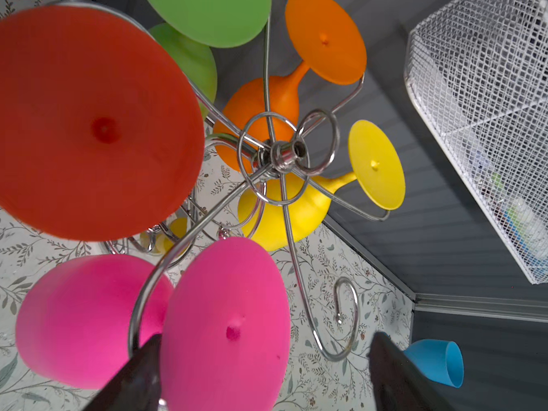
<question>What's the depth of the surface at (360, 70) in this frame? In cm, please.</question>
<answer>About 21.6 cm from the camera.</answer>
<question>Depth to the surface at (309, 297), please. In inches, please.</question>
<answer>The surface at (309, 297) sits about 24.0 in away.</answer>
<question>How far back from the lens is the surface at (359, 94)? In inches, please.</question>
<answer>I'd estimate 16.5 in.</answer>
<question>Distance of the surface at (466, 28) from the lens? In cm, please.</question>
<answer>About 27.0 cm from the camera.</answer>
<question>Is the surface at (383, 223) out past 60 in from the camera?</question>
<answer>no</answer>
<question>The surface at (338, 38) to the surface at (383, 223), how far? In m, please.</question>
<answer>Estimated: 0.528 m.</answer>
